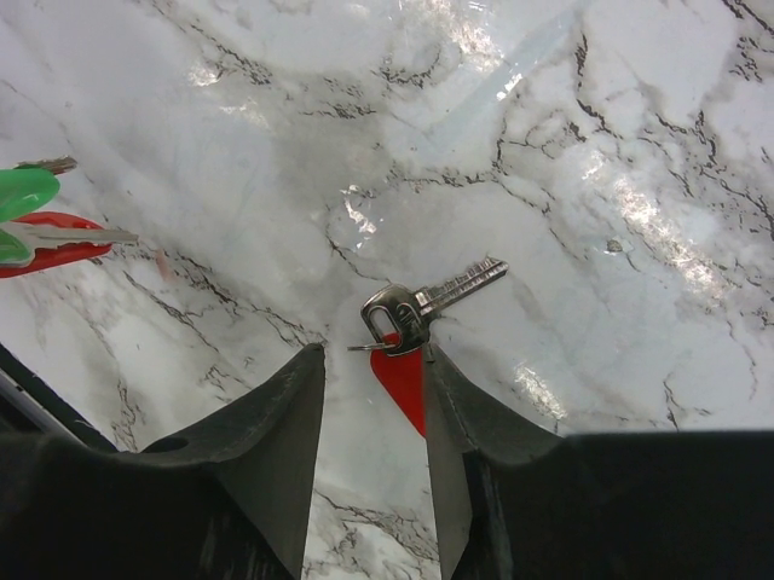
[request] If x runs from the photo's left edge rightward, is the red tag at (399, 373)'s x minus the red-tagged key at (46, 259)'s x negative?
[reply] no
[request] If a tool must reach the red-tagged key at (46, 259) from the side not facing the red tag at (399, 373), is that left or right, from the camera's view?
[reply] left
